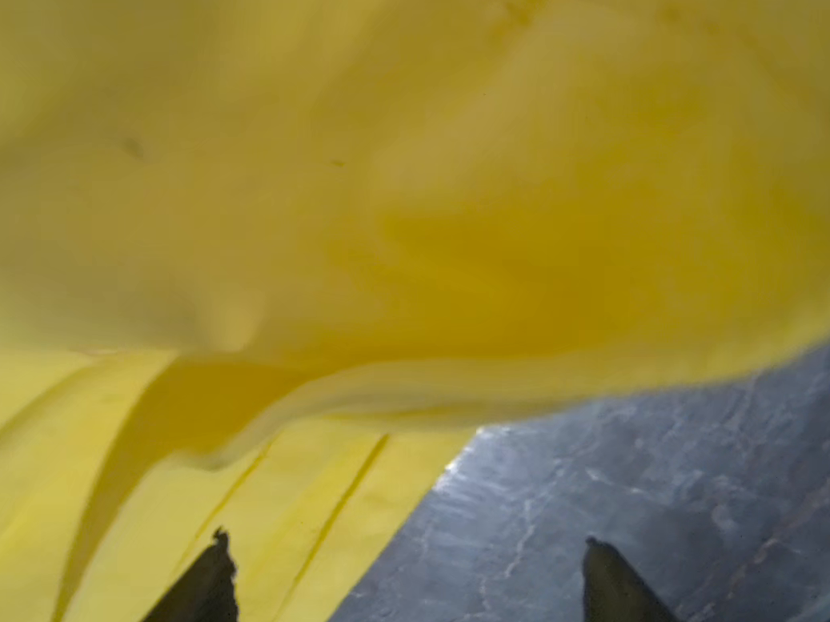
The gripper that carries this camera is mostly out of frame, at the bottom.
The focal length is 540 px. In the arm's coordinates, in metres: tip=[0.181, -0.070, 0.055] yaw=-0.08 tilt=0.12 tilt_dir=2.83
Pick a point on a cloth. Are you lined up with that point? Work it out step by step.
Cloth: at (210, 150)
Where the gripper would land: (424, 412)
Offset right in the picture ≈ -0.049 m
Offset up in the picture ≈ 0.060 m
Picture right, in the arm's axes = (cos(yaw), sin(yaw)) = (cos(-0.08), sin(-0.08)) = (0.997, -0.080)
Picture up, in the arm's axes = (-sin(yaw), cos(yaw)) = (0.080, 0.997)
Move = offset right × picture right + offset up × picture up = -0.049 × (0.997, -0.080) + 0.060 × (0.080, 0.997) = (-0.044, 0.064) m
Goal = tip + move = (0.181, -0.070) + (-0.044, 0.064) = (0.137, -0.006) m
Length of the move = √((-0.044)² + 0.064²) = 0.078 m
Lined up (within 0.02 m)? 0.078 ≥ 0.02, so no
